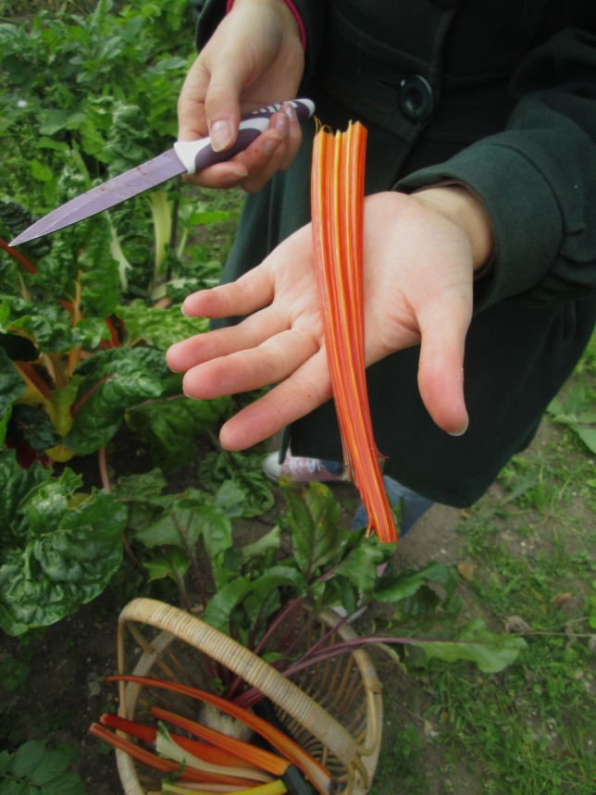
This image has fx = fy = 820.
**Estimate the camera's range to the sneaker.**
1.33 metres

